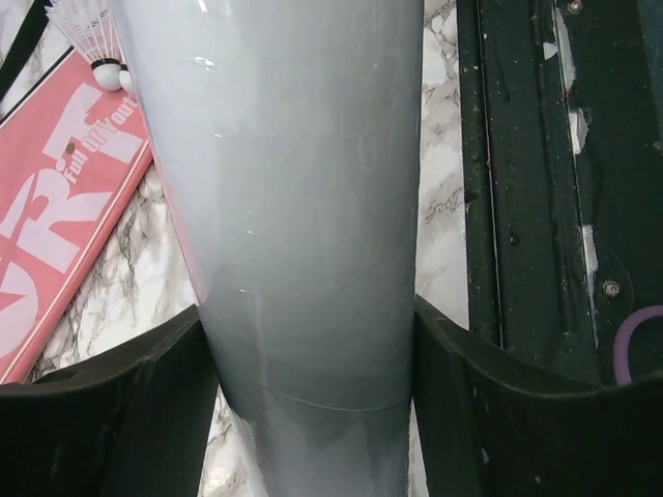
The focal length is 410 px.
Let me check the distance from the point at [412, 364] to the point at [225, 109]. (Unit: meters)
It's about 0.094 meters.
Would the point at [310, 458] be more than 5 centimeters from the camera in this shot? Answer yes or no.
Yes.
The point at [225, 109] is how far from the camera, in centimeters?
7.1 centimeters.
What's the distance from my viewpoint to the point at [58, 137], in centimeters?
39.9 centimeters from the camera.
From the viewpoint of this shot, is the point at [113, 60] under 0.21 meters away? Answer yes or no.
No.
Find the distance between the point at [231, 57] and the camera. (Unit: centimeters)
About 6.7 centimeters from the camera.
